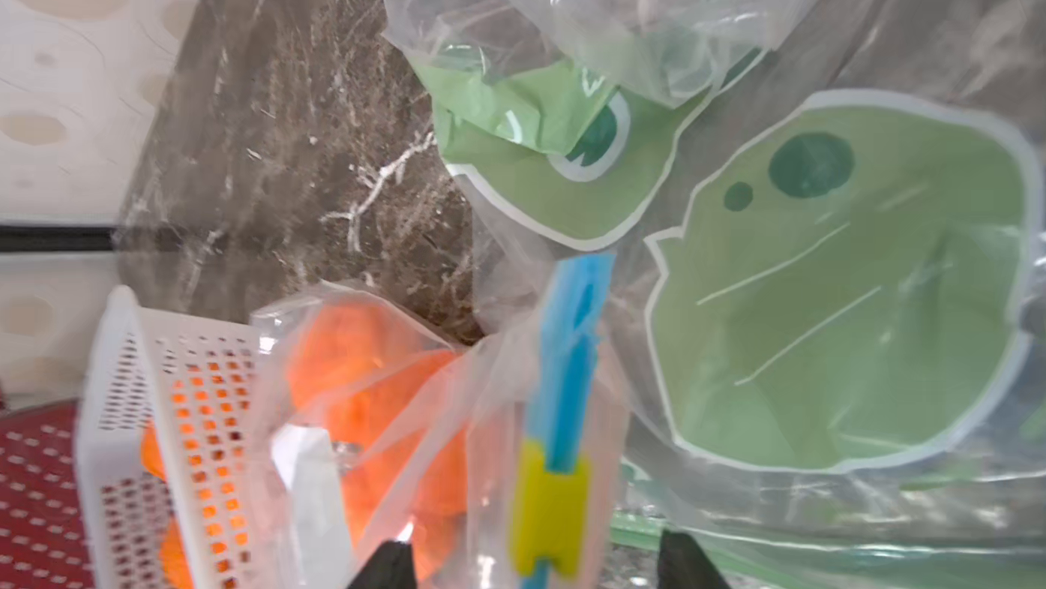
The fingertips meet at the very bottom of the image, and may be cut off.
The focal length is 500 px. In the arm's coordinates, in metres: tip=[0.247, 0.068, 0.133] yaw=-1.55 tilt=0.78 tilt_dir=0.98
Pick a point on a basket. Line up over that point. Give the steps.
Basket: pixel (171, 367)
Spot straight below the gripper: (747, 408)
Offset right in the picture ≈ -0.343 m
Offset up in the picture ≈ -0.019 m (measured parallel to the ground, though from here the point appears above the landing spot)
Picture right, in the arm's axes = (cos(yaw), sin(yaw)) = (cos(-1.55), sin(-1.55)) = (0.021, -1.000)
Picture up, in the arm's axes = (-sin(yaw), cos(yaw)) = (1.000, 0.021)
Move = offset right × picture right + offset up × picture up = -0.343 × (0.021, -1.000) + (-0.019) × (1.000, 0.021) = (-0.026, 0.343) m
New position = tip + move = (0.247, 0.068) + (-0.026, 0.343) = (0.221, 0.411) m
Length of the move = √((-0.026)² + 0.343²) = 0.344 m
Lined up before moving (within 0.02 m)? 0.344 ≥ 0.02, so no
